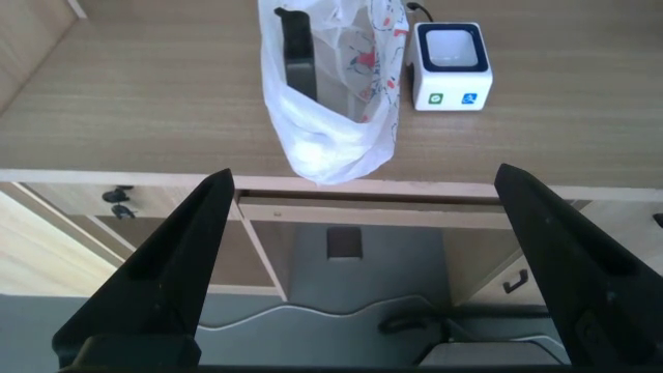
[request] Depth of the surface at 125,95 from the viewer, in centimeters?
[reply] 49.4
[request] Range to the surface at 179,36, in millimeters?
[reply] 574
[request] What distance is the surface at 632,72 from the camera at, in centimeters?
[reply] 52.7
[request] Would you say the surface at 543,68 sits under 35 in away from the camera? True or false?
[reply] True.
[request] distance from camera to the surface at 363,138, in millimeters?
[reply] 330
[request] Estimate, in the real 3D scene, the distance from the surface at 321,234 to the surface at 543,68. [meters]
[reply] 0.807
